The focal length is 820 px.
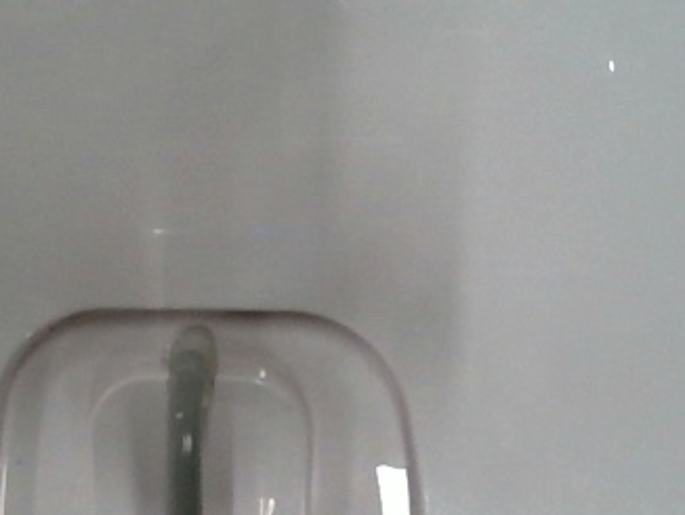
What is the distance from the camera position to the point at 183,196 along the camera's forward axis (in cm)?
19.4

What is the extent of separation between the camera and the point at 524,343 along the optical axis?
204mm

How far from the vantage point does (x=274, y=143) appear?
0.636 feet

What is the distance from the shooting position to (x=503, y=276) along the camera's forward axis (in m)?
0.202

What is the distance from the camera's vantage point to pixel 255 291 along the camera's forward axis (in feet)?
0.647

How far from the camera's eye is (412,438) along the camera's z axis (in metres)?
0.204

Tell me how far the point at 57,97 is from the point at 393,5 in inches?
3.19

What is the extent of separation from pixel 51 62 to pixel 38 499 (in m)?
0.109

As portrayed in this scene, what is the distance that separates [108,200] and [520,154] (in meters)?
0.098

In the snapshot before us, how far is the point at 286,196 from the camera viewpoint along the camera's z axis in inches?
7.69

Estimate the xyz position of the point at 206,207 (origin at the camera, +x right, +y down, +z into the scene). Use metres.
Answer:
(-0.033, -0.012, 0.194)

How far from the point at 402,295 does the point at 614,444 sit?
2.48 inches

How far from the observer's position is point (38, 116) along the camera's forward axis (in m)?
0.190

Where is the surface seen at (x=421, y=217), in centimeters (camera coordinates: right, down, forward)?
(1.8, -0.9, 19.9)

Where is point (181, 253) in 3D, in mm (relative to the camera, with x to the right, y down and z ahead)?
(-39, -1, 195)

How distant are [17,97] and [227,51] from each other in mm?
52

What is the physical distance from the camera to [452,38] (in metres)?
0.195

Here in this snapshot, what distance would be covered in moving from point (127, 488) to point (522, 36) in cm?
14.3
